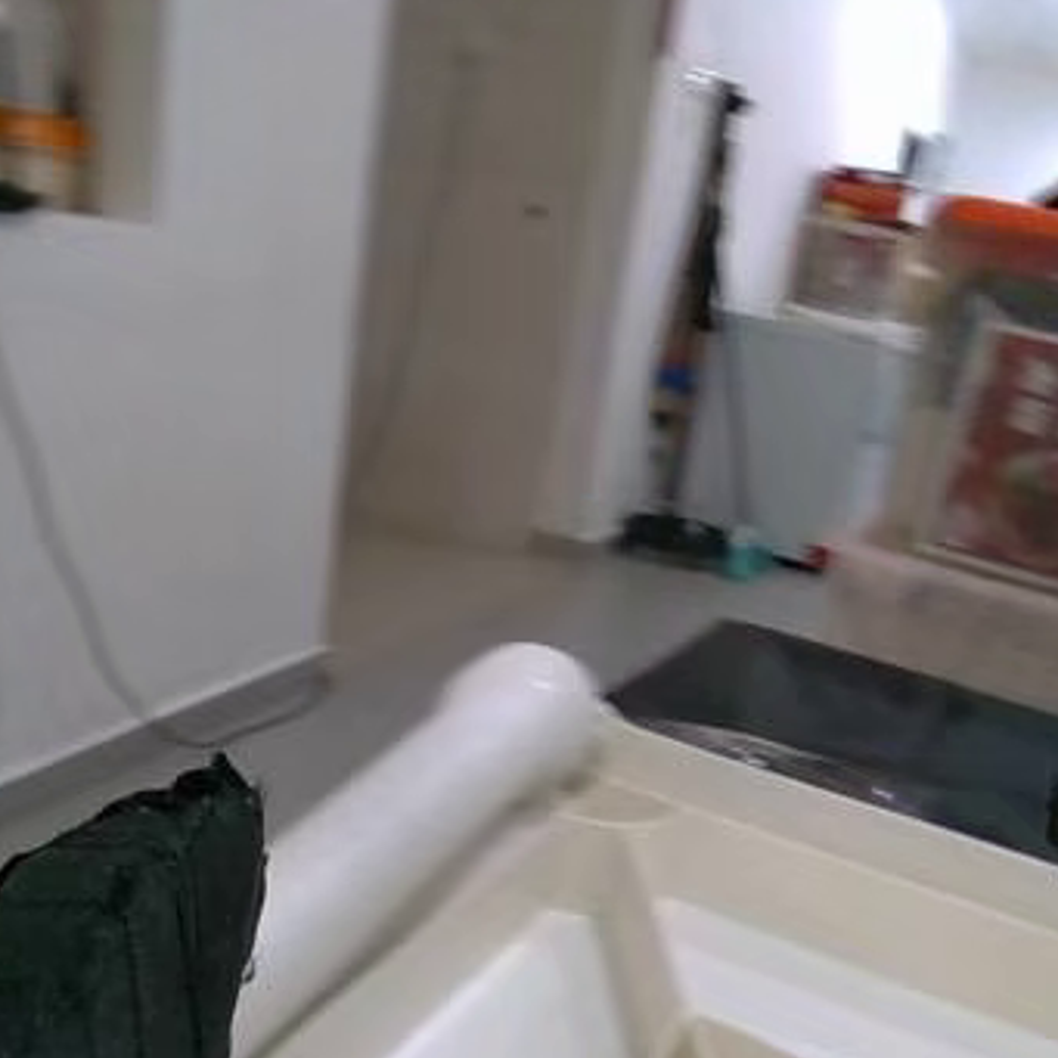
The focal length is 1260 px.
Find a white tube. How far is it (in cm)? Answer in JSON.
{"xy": [519, 721], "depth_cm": 38.2}
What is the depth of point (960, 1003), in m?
0.347
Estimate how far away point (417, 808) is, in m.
0.329
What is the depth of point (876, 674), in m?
0.718
